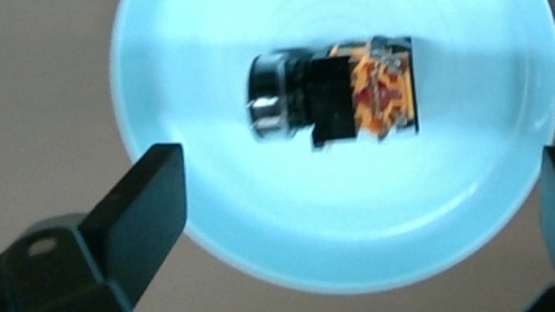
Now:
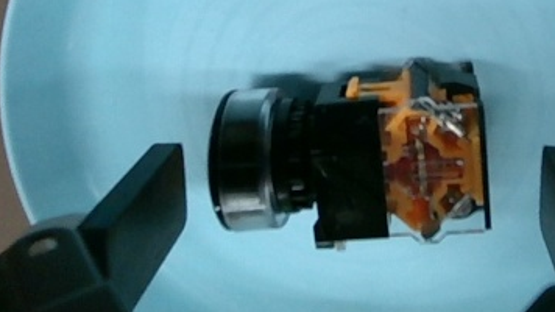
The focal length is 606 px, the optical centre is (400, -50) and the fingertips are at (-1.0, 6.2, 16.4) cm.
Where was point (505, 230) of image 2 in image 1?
[429, 134]
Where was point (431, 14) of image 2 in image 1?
[384, 7]
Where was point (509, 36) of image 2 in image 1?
[434, 21]
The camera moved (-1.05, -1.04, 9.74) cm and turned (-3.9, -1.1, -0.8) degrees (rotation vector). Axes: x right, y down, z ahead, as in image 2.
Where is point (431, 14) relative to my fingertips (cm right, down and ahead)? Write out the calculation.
Match in image 1: (384, 7)
Lens distortion: small
With the camera's turn undone = (384, 7) rotated by (3.9, 1.1, 0.8) degrees = (395, -35)
Disparity in y = -35 − 14 = -49 px
Pixels from centre = -35 − (-50) = 15 px
Depth = (focal length × move down − pixels from centre × move ahead) / disparity = (606 × (-1.04) − 15 × 9.74) / (-49) = (-630.24 − 146.1) / (-49) = -776.34 / (-49) = 15.8 cm
Right of the camera = (x − centre x) × depth / focal length = (431 − 400) × 15.8 / 606 = 0.8 cm
Down from the camera = (y − centre y) × depth / focal length = (14 − (-50)) × 15.8 / 606 = 1.7 cm
Offset = (right, down, depth) − fingertips = (0.8, 1.7, 15.8) − (-1.0, 6.2, 16.4) = (1.8, -4.5, -0.6) cm
Between the fingers? no
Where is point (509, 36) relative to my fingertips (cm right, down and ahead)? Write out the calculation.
Match in image 1: (434, 21)
Lens distortion: small
With the camera's turn undone = (434, 21) rotated by (3.9, 1.1, 0.8) degrees = (445, -20)
Disparity in x = 445 − 509 = -64 px
Pixels from centre = 445 − 400 = 45 px
Depth = (focal length × move right − pixels from centre × move ahead) / disparity = (606 × (-1.05) − 45 × 9.74) / (-64) = (-636.3 − 438.3) / (-64) = -1074.6 / (-64) = 16.8 cm
Right of the camera = (x − centre x) × depth / focal length = (509 − 400) × 16.8 / 606 = 3.0 cm
Down from the camera = (y − centre y) × depth / focal length = (36 − (-50)) × 16.8 / 606 = 2.4 cm
Offset = (right, down, depth) − fingertips = (3.0, 2.4, 16.8) − (-1.0, 6.2, 16.4) = (4.0, -3.8, 0.4) cm
Between the fingers? no
